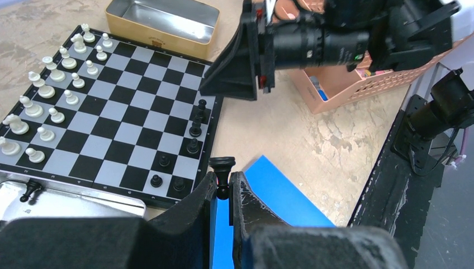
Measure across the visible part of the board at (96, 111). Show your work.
Real size ≈ 28.2 cm
Endpoints: (24, 94), (213, 139)
Apparent size = √((213 − 24)² + (139 − 94)²) = 194 px
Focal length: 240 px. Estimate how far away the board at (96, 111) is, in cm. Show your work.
Distance = focal length × real size ÷ apparent size = 240 × 28.2 ÷ 194 = 34.9 cm
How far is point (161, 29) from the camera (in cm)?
48.6
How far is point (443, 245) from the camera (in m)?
0.399
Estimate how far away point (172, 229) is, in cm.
6.6
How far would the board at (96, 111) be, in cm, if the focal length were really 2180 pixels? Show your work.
Distance = focal length × real size ÷ apparent size = 2180 × 28.2 ÷ 194 = 316.9 cm
